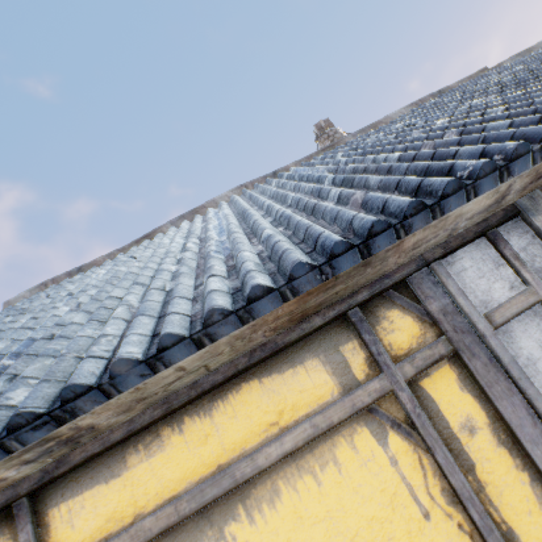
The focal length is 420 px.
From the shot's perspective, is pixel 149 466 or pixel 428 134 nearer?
pixel 149 466

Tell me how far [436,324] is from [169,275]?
1.77 metres

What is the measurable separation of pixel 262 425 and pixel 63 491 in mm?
961

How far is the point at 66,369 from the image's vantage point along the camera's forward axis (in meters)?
2.01

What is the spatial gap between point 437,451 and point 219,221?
3.25 metres

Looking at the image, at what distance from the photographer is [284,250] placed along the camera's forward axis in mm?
1925

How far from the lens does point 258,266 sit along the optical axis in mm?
2027

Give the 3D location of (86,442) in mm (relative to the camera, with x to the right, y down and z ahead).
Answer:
(-803, 759, 2072)

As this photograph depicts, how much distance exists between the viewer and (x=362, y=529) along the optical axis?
1867mm

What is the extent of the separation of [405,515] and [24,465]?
1614 mm

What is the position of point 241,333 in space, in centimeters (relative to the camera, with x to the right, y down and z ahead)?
(-11, 26, 184)

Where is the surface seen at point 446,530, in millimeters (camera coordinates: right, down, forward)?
(767, 1121, 1794)

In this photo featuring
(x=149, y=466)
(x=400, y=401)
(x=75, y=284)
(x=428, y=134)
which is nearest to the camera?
(x=400, y=401)

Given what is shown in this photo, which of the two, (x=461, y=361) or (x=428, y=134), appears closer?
(x=461, y=361)

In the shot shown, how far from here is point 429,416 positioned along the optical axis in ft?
6.47

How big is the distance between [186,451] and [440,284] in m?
1.53

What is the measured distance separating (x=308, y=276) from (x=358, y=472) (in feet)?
3.17

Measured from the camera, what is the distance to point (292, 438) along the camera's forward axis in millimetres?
2037

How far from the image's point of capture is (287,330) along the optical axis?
2223 mm

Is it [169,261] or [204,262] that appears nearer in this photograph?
[204,262]

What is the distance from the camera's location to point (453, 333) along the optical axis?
205 cm

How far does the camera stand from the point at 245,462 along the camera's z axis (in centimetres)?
204

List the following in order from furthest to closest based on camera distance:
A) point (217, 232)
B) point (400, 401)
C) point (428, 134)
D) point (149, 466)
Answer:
point (217, 232) → point (428, 134) → point (149, 466) → point (400, 401)
